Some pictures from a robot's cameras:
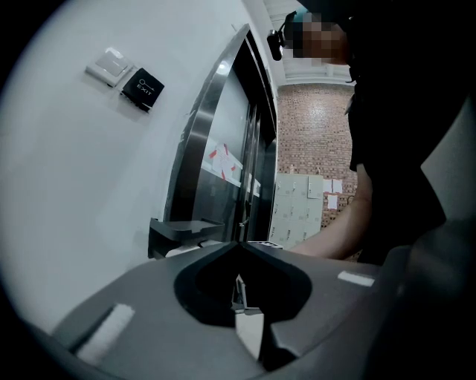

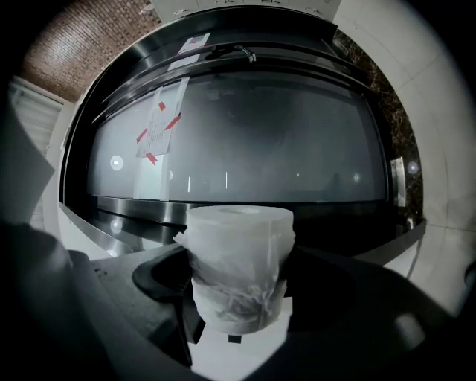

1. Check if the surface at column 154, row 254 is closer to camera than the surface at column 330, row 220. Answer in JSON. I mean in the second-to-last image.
{"estimate": true}
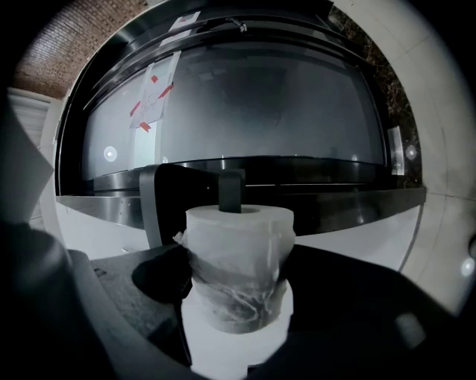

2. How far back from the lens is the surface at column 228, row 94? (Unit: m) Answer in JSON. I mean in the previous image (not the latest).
{"estimate_m": 0.426}
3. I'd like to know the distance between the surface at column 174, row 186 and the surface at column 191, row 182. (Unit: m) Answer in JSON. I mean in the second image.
{"estimate_m": 0.084}
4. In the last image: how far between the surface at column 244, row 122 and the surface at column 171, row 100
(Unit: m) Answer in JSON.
{"estimate_m": 0.359}
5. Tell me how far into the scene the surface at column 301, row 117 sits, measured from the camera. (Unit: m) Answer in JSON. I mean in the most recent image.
{"estimate_m": 0.351}
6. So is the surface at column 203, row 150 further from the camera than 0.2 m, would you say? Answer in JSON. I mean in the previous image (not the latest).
{"estimate": true}
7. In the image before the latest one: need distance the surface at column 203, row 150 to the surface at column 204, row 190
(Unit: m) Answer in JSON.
{"estimate_m": 0.162}
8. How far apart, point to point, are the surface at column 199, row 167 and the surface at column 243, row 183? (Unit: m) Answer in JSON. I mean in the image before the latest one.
{"estimate_m": 0.184}
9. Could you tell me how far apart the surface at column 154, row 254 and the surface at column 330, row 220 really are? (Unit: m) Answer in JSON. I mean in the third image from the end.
{"estimate_m": 2.517}
